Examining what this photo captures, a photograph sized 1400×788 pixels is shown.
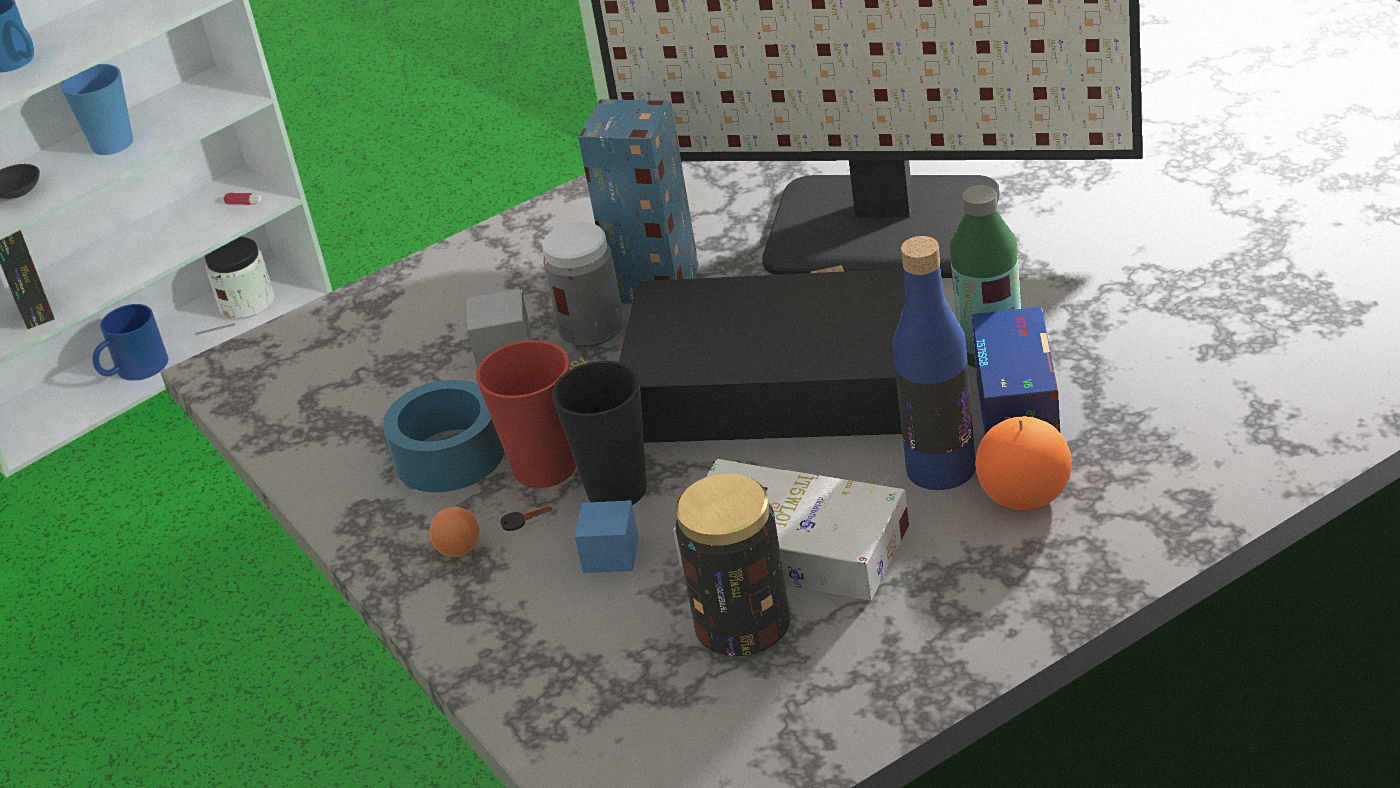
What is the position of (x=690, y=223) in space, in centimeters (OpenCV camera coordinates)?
(-0.9, -16.6, 221.5)

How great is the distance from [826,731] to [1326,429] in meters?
0.529

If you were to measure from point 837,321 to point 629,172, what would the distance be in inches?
9.82

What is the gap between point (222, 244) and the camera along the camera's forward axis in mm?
3371

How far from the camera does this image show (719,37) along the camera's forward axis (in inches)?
84.78

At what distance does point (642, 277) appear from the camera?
2.189 metres

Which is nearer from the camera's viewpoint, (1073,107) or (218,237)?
(1073,107)

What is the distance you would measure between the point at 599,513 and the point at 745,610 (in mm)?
192

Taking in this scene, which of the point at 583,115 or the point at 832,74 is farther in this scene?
the point at 583,115

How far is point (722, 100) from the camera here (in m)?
2.197

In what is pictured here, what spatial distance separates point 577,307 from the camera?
213.3 cm

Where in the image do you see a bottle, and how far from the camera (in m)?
(932, 376), 1.857 m

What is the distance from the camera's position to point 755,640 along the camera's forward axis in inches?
70.44

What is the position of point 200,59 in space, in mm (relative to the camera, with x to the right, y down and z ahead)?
(-751, -503, 3410)

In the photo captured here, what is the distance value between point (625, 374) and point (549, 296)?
1.056 ft

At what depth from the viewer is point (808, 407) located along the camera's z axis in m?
1.991

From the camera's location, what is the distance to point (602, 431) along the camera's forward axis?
1.906m

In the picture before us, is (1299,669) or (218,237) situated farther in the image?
(218,237)
